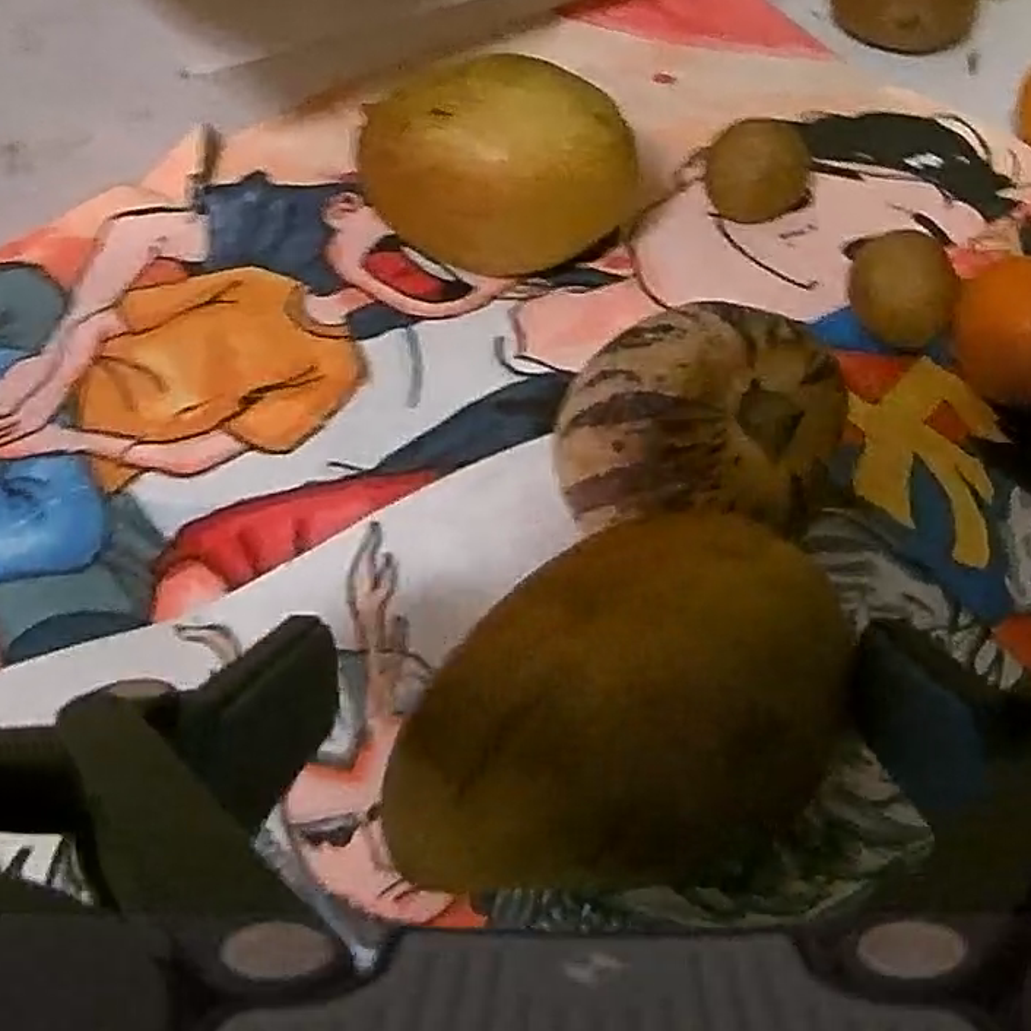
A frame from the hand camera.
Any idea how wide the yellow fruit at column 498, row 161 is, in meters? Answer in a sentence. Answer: The yellow fruit at column 498, row 161 has a width of 0.065 meters.
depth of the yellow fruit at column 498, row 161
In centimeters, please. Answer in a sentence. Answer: The camera sees the yellow fruit at column 498, row 161 at a depth of 24.3 centimeters.
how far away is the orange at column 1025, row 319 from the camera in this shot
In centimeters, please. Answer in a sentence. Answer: The depth of the orange at column 1025, row 319 is 21.3 centimeters.
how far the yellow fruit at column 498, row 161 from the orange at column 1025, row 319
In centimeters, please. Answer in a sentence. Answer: As the crow flies, the yellow fruit at column 498, row 161 to the orange at column 1025, row 319 is 12.1 centimeters.
